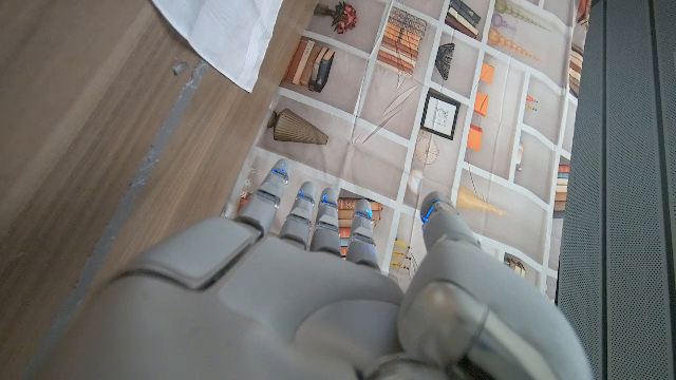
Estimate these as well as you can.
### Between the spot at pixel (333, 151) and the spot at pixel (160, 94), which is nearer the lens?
the spot at pixel (160, 94)

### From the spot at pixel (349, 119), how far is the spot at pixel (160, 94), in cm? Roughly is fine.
about 41 centimetres

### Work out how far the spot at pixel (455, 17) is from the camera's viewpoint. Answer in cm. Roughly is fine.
about 68 centimetres

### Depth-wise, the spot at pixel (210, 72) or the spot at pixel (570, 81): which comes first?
the spot at pixel (210, 72)

